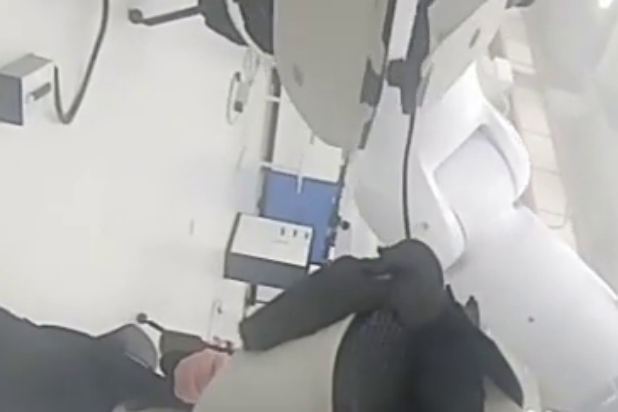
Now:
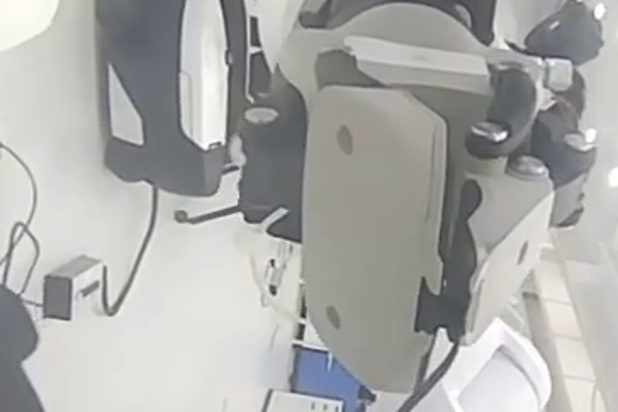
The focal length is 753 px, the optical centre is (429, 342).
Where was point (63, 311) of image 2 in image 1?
[14, 114]
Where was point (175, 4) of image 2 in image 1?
out of view
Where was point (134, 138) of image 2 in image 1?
out of view
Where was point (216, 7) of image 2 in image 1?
out of view
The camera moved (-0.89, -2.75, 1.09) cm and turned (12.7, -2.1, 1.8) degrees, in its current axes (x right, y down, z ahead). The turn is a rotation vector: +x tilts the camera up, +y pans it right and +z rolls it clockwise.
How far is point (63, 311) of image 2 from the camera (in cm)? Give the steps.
Same point in image 1: (14, 114)
Lens distortion: small
Corrected for the turn = (14, 114) rotated by (-12.7, 2.1, -1.8) degrees = (60, 302)
Parallax in y = 302 - 311 = -9 px, too small to triangulate
Depth ≈ 217.2 cm
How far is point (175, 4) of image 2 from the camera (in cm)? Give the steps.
Same point in image 1: out of view, so can't triangulate
Depth ≈ 198.2 cm
